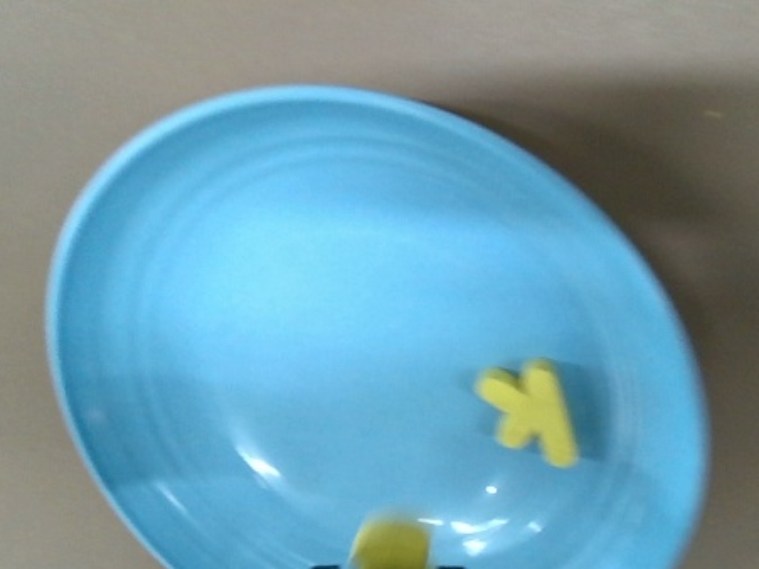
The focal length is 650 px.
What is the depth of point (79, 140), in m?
0.20
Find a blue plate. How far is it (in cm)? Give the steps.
Location: (219, 281)
Endpoints: (53, 256), (699, 508)
Size in pixels = √((699 − 53)² + (508 − 256)²) = 693 px
Physical size ≈ 19.1 cm
Distance from the camera = focal length × physical size / size in pixels = 650 × 19.1 / 693 = 17.9 cm
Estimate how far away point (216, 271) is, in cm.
19.6
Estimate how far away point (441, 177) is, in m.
0.17
